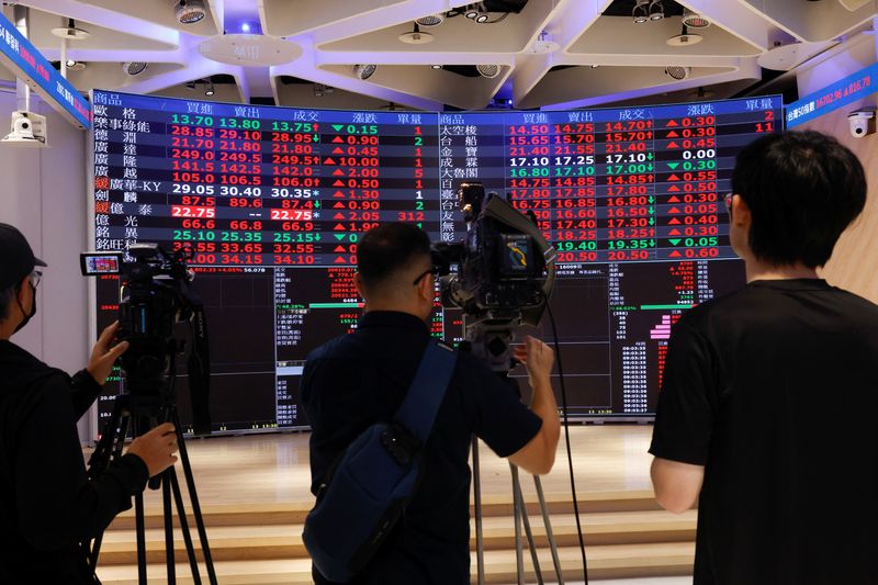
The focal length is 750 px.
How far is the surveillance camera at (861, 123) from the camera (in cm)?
518.8
